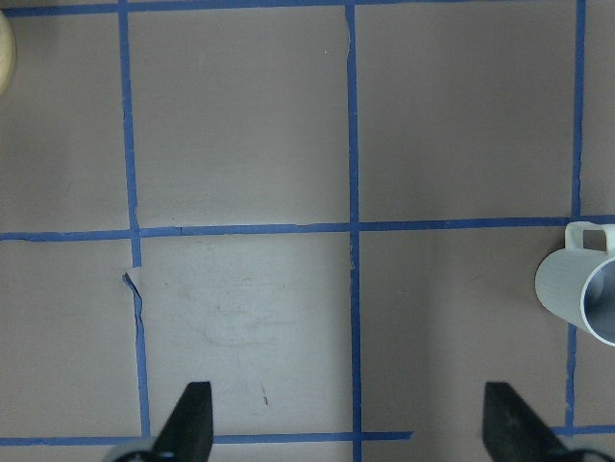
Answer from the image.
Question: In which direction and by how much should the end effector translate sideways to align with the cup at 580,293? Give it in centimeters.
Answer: right: 22.6

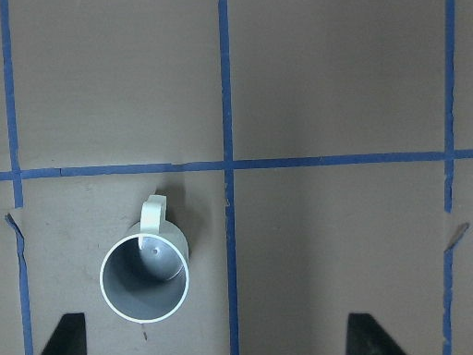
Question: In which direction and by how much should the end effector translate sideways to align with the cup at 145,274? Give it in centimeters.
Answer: left: 5.4

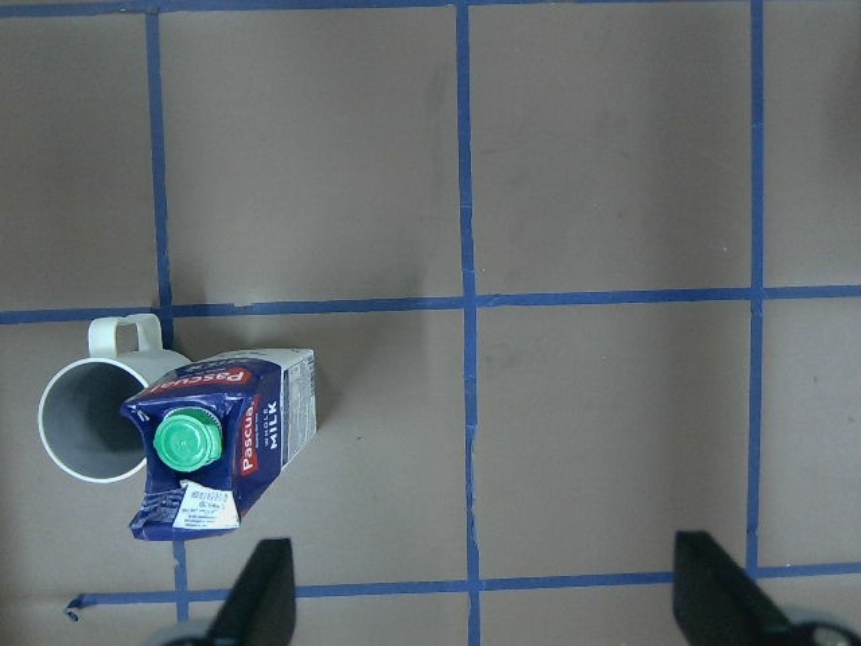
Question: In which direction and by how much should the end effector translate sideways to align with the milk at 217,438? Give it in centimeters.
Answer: left: 12.1

